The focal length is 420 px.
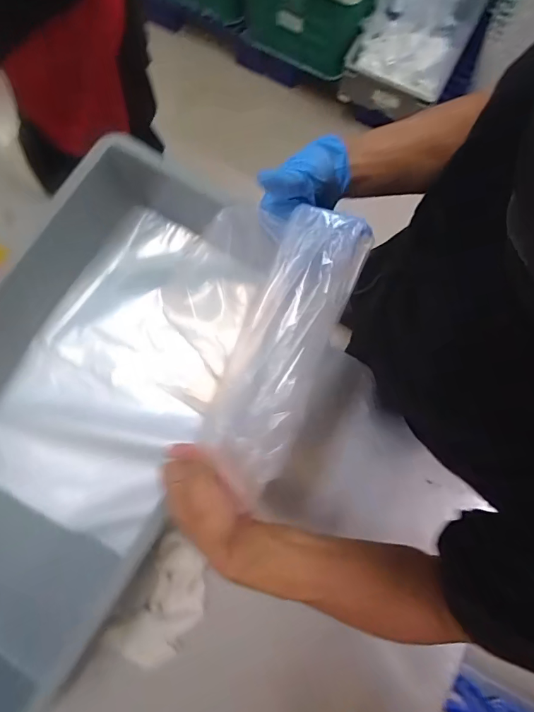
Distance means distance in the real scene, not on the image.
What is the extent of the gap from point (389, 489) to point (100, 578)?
492mm

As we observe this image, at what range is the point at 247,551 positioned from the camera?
0.367m

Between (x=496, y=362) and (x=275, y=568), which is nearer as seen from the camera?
(x=275, y=568)

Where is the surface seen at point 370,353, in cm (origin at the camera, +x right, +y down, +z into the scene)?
(14.9, -0.4, 61.1)

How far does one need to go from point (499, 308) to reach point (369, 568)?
386 mm

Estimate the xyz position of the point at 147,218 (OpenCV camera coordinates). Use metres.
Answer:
(-0.188, -0.217, 0.669)

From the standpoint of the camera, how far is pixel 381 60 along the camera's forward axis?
4.889 ft

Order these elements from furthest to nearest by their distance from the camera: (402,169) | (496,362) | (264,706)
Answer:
(264,706) → (496,362) → (402,169)

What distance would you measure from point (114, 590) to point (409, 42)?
187.2 centimetres

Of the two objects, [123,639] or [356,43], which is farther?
[356,43]

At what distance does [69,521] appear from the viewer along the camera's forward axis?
0.590 meters

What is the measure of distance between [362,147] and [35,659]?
759 millimetres

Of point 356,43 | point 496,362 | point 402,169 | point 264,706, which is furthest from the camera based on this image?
point 356,43

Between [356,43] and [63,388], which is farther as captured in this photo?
[356,43]

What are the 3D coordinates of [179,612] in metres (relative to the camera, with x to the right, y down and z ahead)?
(-0.115, 0.336, 0.553)

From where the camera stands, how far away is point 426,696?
655mm

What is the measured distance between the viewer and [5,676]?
55.1cm

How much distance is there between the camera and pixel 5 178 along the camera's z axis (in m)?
0.916

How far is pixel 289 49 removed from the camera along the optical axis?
159.9 cm

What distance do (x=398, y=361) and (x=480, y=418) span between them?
0.128 m

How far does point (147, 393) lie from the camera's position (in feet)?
1.976

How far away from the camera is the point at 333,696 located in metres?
0.668

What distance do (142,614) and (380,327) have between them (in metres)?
0.523
